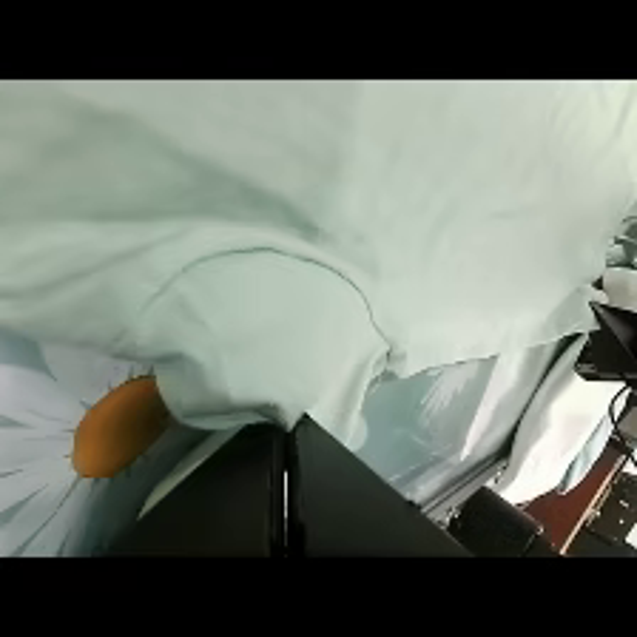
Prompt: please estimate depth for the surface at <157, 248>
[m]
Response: 0.181 meters

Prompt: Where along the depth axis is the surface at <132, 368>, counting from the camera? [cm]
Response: 20.4 centimeters

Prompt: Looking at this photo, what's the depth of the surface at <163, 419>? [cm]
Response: 23.0 centimeters

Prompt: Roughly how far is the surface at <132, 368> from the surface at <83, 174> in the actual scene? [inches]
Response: 2.6 inches

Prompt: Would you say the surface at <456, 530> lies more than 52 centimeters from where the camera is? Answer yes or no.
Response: yes

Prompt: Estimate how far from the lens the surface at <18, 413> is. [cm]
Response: 17.9 centimeters

